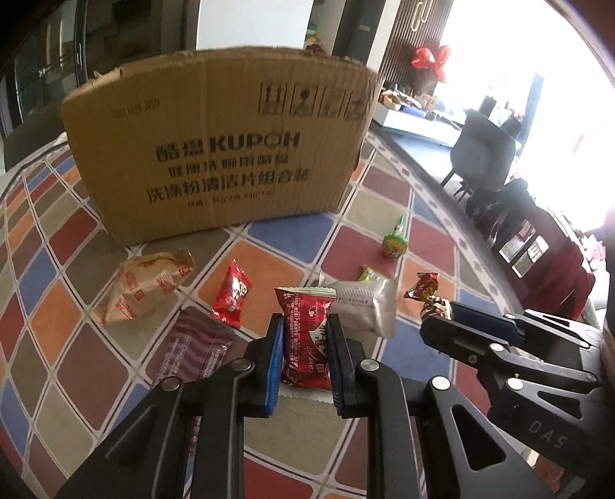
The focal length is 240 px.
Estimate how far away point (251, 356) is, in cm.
9.0
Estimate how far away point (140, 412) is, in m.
0.049
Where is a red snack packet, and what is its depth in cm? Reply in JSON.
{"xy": [304, 305], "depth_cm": 11.7}
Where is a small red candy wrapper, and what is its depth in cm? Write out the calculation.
Location: (235, 286)
Opposite edges: (220, 287), (245, 297)
Size in pixels = √((245 - 220)² + (297 - 287)²) = 27 px
True size ≈ 1.9 cm
Depth = focal length × true size / size in pixels = 240 × 1.9 / 27 = 16.9 cm
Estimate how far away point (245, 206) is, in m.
0.194
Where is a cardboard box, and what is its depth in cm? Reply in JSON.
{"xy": [182, 142], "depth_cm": 12.4}
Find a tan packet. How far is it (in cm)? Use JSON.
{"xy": [144, 279], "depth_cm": 12.2}
